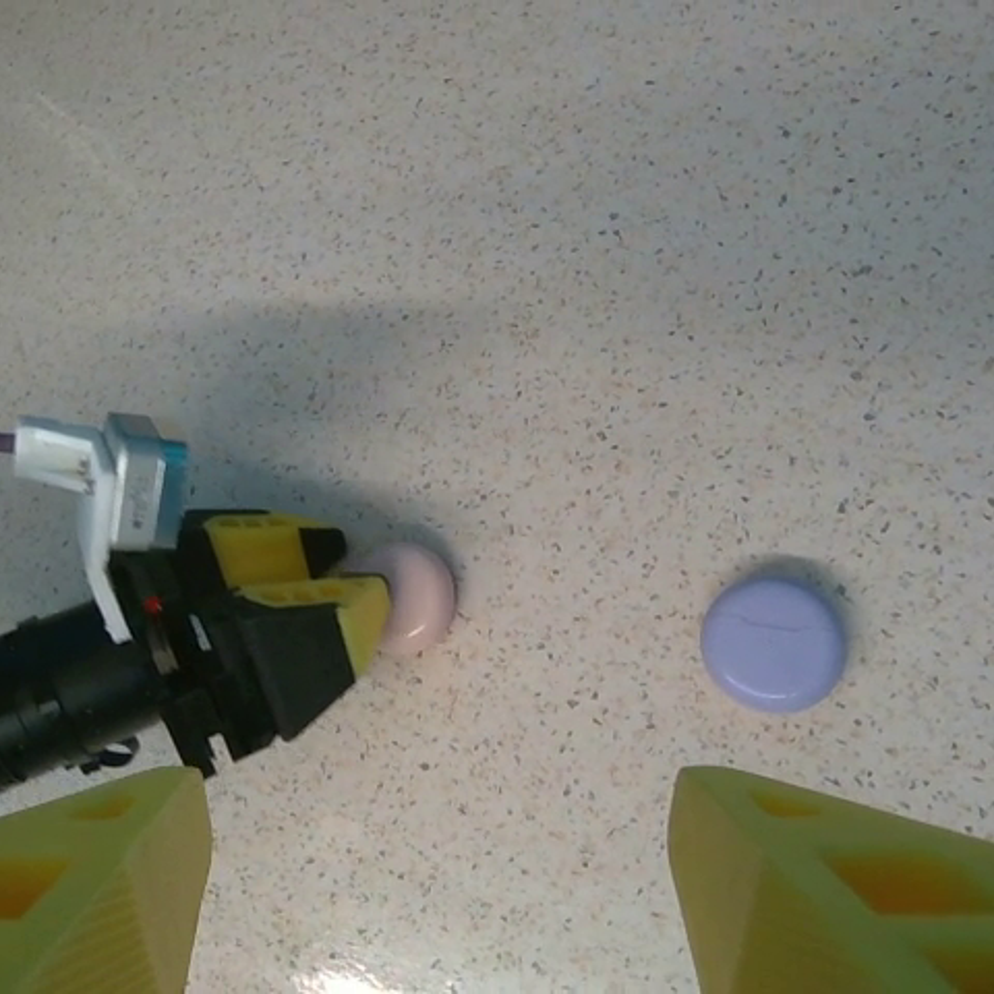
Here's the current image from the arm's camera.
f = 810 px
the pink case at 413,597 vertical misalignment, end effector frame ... 114 millimeters down
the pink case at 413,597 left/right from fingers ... 8 millimeters left
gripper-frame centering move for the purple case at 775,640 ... 122 millimeters right, 97 millimeters down
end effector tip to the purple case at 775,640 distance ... 228 millimeters
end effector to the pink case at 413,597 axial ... 222 millimeters
